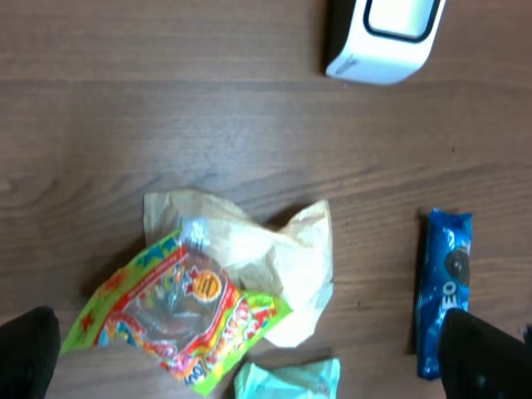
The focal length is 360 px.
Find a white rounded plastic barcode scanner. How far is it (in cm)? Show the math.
Position in the image: (380, 29)
Edge pixels: (328, 42), (432, 42)
Size in pixels = 432 - 328 = 104 px
Real size ≈ 9.7 cm
Distance from the camera = focal length × real size / size in pixels = 360 × 9.7 / 104 = 33.6 cm
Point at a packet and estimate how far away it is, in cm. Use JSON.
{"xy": [444, 292], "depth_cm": 39.6}
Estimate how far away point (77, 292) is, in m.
0.34
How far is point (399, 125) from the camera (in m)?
0.41
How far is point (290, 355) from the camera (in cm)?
39.4
